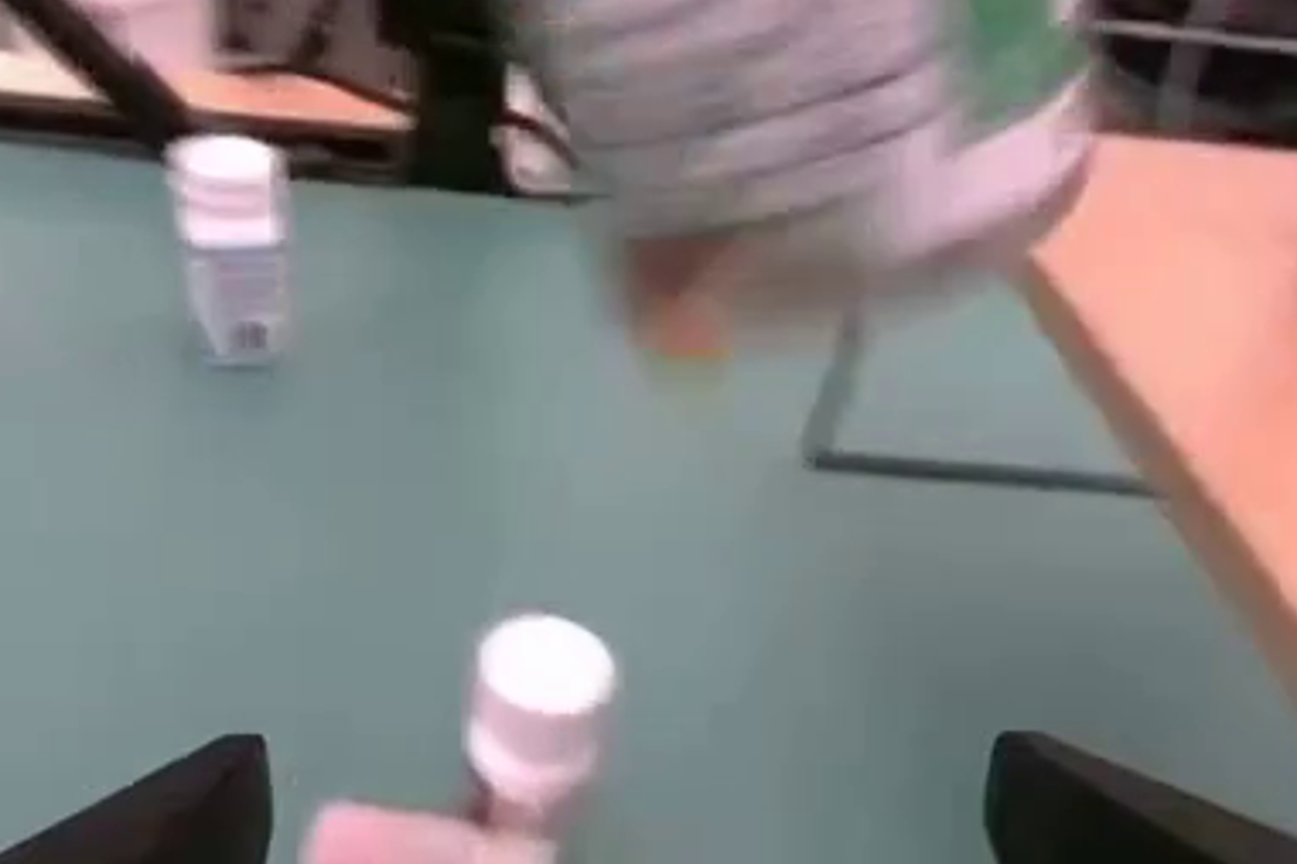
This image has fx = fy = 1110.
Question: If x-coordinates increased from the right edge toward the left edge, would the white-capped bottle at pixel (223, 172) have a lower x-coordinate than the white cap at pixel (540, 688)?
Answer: No.

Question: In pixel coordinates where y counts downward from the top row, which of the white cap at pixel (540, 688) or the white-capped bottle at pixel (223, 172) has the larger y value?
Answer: The white cap.

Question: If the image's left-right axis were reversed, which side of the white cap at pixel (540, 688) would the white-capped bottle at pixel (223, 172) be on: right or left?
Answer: Right.

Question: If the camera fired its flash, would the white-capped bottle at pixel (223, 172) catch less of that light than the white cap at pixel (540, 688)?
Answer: Yes.

